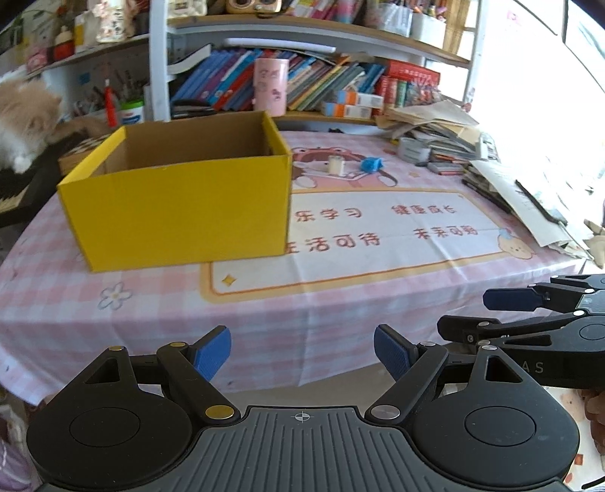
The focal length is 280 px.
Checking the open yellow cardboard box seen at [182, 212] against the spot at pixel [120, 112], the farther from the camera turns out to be the spot at pixel [120, 112].
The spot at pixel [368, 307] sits 11 inches from the camera.
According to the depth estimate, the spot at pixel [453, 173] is 24 inches from the camera.
